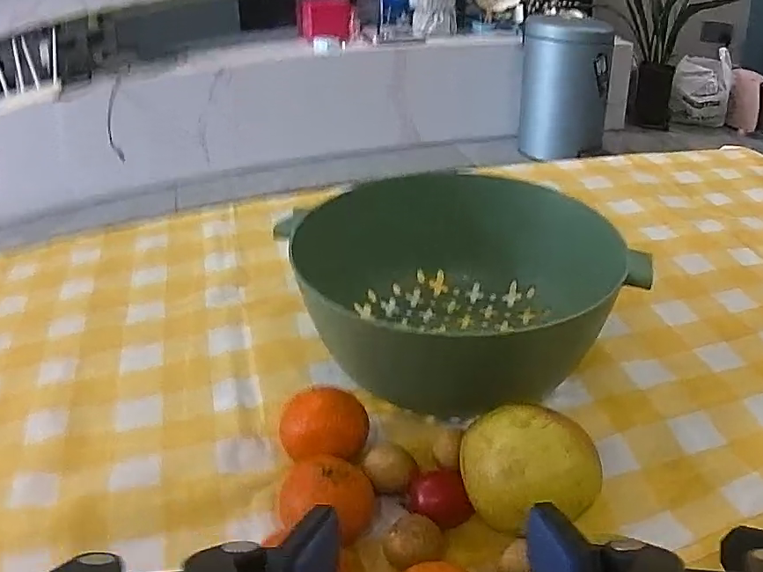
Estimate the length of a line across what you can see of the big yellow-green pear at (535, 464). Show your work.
Physical size ≈ 6.2 cm
Endpoints: (464, 483), (597, 449)
Size in pixels = √((597 - 464)² + (483 - 449)²) = 137 px
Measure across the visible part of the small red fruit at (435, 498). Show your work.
Physical size ≈ 3.0 cm
Endpoints: (425, 470), (447, 529)
Size in pixels = √((447 - 425)² + (529 - 470)²) = 63 px
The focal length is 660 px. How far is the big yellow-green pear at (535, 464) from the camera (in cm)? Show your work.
Distance from the camera = focal length × physical size / size in pixels = 660 × 6.2 / 137 = 29.9 cm
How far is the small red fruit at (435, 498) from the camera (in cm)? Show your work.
Distance from the camera = focal length × physical size / size in pixels = 660 × 3.0 / 63 = 31.4 cm
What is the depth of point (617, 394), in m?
0.390
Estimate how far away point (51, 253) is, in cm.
52.6
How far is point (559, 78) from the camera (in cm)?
160.1
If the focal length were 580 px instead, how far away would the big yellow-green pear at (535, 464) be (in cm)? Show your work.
Distance from the camera = focal length × physical size / size in pixels = 580 × 6.2 / 137 = 26.2 cm
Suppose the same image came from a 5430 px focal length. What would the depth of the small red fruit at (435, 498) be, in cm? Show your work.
Distance from the camera = focal length × physical size / size in pixels = 5430 × 3.0 / 63 = 258.6 cm
